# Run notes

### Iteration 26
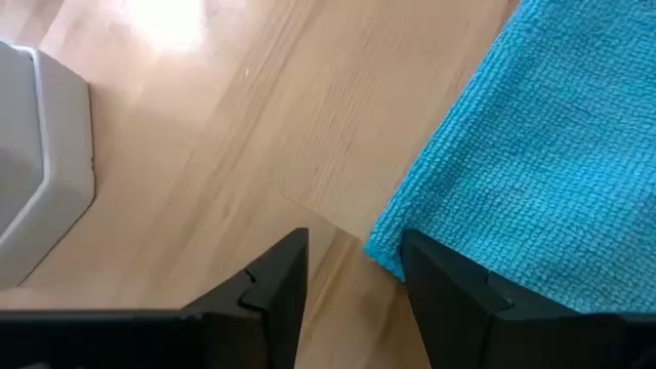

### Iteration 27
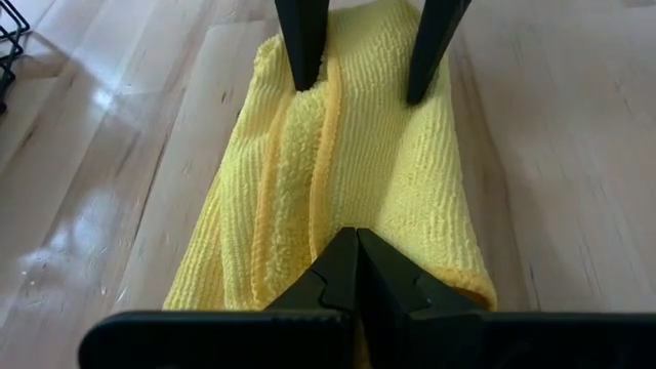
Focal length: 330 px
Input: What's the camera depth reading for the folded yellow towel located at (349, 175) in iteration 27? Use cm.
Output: roughly 10.7 cm
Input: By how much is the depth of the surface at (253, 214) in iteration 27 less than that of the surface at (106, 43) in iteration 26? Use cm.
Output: 6.5 cm
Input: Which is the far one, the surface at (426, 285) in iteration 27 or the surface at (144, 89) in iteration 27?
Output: the surface at (144, 89) in iteration 27
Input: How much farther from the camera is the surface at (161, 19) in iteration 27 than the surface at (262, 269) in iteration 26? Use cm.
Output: 12.3 cm
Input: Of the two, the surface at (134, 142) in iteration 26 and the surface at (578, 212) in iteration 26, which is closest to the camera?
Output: the surface at (578, 212) in iteration 26
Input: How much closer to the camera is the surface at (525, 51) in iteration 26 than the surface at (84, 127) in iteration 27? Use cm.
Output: 5.6 cm
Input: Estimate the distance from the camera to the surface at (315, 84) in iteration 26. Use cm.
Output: roughly 13.1 cm
